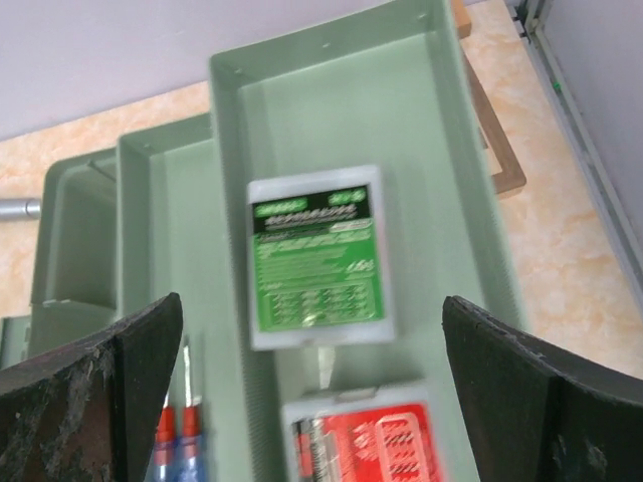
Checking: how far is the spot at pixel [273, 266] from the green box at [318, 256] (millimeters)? 28 millimeters.
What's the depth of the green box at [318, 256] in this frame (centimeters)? 25.2 centimeters.
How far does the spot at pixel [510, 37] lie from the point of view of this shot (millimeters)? 563 millimeters.
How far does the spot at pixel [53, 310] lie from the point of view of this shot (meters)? 0.425 meters.
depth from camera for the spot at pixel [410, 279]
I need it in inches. 10.8 inches.
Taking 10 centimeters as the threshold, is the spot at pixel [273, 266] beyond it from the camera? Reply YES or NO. YES.
